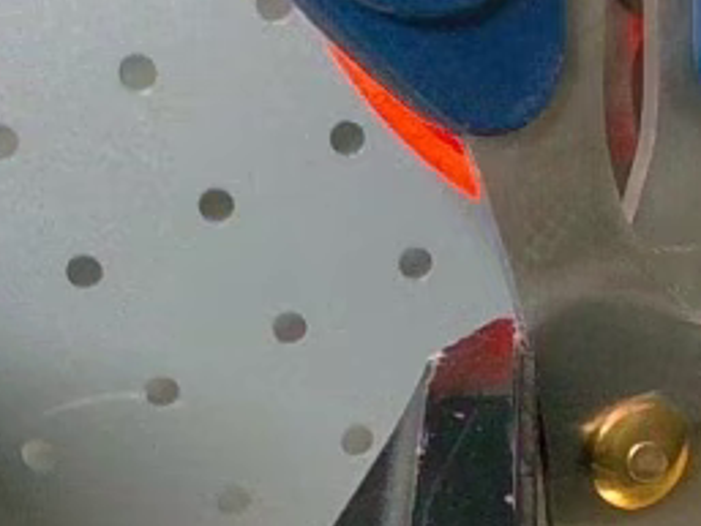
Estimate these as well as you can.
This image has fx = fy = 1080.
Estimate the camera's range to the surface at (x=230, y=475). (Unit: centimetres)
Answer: About 21.6 cm.
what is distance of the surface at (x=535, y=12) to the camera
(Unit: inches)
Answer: Roughly 3.0 in.
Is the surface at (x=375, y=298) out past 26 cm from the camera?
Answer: no
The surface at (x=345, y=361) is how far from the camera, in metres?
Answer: Somewhere near 0.208 m.
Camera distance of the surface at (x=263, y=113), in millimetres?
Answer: Approximately 194 mm.
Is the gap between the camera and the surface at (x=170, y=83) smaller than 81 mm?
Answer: no
